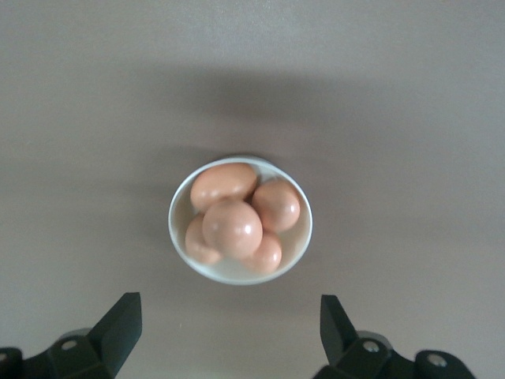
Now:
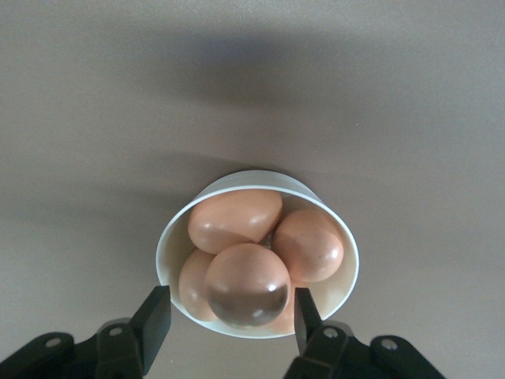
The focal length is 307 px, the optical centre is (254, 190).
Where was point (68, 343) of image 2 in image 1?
on the gripper
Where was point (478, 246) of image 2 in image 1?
[410, 209]
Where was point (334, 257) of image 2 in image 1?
[292, 210]
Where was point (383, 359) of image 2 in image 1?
on the gripper
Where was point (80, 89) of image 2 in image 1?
[115, 105]
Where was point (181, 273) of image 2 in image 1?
[186, 232]
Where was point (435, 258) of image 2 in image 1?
[380, 220]
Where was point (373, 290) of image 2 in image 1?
[336, 251]
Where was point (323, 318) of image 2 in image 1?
[292, 262]
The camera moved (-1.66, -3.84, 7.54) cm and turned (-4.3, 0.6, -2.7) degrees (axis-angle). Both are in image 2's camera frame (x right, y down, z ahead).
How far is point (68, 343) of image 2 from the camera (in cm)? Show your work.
Same point in image 1: it moves with the camera, so can't triangulate
Depth ≈ 10.6 cm
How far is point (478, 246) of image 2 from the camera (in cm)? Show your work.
Same point in image 1: (410, 209)
Lens distortion: small
Without the rotation = (410, 209) rotated by (4.3, -0.6, 2.7) degrees = (405, 193)
Shift in x = 405 - 478 = -73 px
Pixels from centre = 405 - 254 = 151 px
Depth = (focal length · move right - pixels from centre · move ahead) / shift = (307 · (-1.66) - 151 · 7.54) / (-73) = (-509.62 - 1138.54) / (-73) = -1648.16 / (-73) = 22.6 cm
